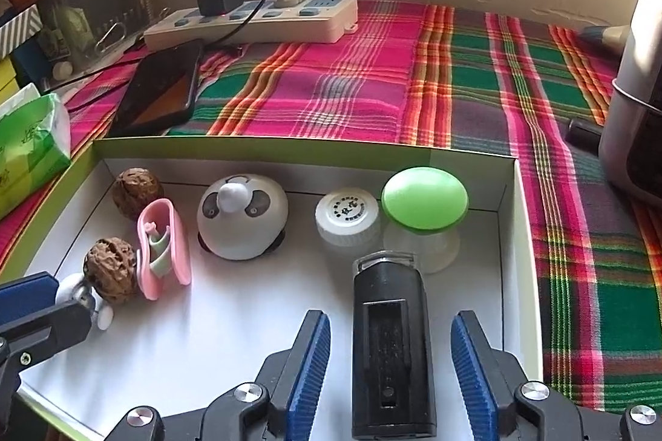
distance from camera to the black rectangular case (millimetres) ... 112
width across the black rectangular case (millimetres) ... 25
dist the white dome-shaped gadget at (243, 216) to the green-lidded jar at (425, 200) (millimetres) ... 77
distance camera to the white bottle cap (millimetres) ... 150
